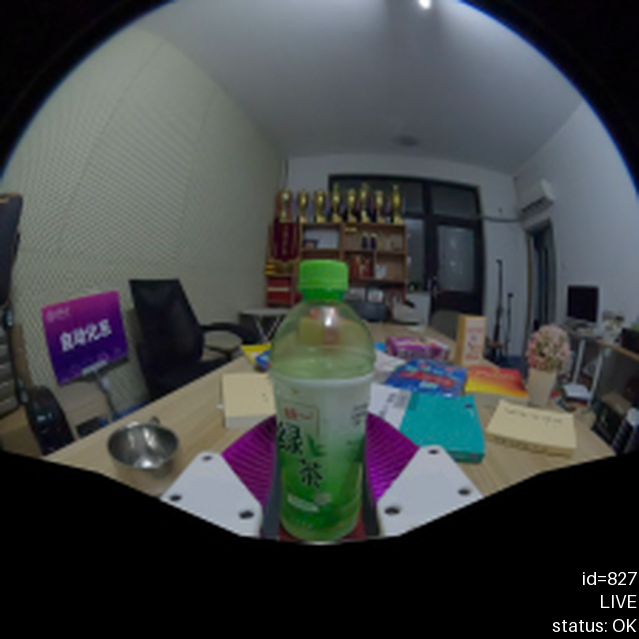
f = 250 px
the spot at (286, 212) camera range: 10.7 ft
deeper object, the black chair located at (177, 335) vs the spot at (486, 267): The spot at (486, 267)
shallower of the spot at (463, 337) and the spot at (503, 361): The spot at (463, 337)
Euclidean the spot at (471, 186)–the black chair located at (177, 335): 13.6 ft
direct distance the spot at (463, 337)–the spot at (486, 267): 10.7 ft
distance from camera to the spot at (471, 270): 10.2 ft
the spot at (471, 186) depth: 9.5 ft
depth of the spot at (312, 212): 10.6 ft
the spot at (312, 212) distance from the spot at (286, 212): 1.2 ft
